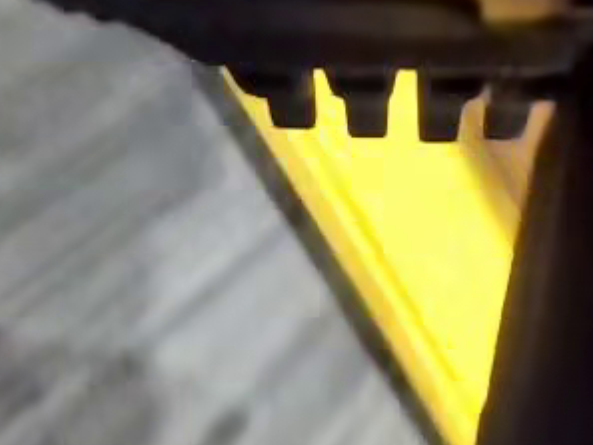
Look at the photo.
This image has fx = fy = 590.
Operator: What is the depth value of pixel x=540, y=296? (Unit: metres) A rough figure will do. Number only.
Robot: 0.06
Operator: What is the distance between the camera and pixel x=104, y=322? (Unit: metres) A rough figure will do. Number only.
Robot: 0.66
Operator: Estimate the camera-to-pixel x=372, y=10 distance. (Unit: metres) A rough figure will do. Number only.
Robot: 0.06
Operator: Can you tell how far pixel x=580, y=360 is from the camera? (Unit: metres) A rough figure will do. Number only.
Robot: 0.05
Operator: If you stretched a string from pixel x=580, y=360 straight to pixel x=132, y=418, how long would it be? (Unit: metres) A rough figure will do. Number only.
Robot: 0.67
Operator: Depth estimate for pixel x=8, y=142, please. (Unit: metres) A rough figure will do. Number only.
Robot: 0.62
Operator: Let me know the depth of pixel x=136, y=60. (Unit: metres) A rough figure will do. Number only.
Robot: 0.66
